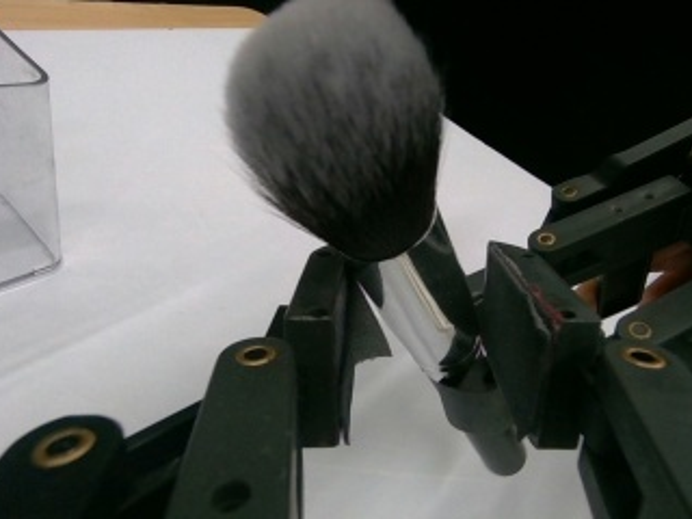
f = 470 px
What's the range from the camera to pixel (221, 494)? 0.049 m.
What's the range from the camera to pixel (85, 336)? 0.192 m.
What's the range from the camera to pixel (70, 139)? 0.273 m.
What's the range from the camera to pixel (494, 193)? 0.404 m.
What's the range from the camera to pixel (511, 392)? 0.082 m.
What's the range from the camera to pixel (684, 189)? 0.131 m.
